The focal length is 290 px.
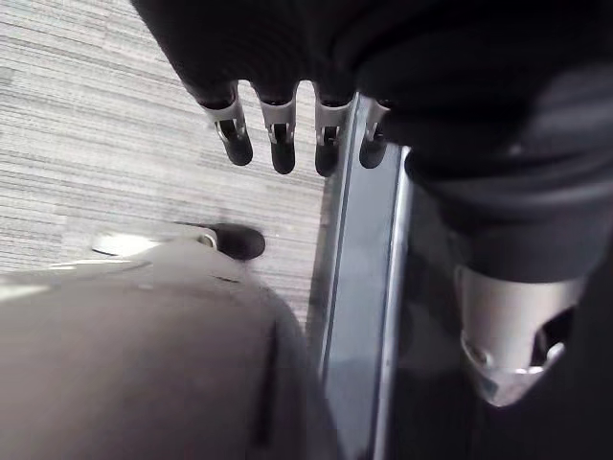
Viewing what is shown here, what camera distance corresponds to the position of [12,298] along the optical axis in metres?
0.10

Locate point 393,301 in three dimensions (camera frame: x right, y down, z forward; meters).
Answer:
(0.138, 0.110, 0.517)

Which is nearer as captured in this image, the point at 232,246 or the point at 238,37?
the point at 238,37

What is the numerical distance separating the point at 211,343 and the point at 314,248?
1.663 feet

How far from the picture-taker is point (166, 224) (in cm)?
52.6

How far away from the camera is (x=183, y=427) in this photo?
0.07 meters

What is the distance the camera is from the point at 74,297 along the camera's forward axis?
4.13 inches

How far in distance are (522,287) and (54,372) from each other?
0.12 metres

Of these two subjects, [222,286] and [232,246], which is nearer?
[222,286]

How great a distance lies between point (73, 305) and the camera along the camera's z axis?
0.325 feet

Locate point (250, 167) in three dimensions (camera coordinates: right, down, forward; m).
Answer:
(-0.128, -0.141, 0.569)

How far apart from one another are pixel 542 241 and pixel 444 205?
2.0cm

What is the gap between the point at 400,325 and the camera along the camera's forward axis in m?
0.52

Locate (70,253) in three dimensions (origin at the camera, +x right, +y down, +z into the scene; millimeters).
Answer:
(-410, 24, 485)

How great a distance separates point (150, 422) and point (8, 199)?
0.61m

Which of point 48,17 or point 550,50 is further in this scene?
point 48,17

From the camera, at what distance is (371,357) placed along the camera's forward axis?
0.52m

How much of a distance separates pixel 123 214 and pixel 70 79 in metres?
0.24

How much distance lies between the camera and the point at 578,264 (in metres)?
0.06

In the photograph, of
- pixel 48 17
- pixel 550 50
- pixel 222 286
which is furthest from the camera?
pixel 48 17

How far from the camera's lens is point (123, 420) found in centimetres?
6.6

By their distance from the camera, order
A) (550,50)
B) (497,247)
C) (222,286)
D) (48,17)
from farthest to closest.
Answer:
(48,17)
(222,286)
(497,247)
(550,50)
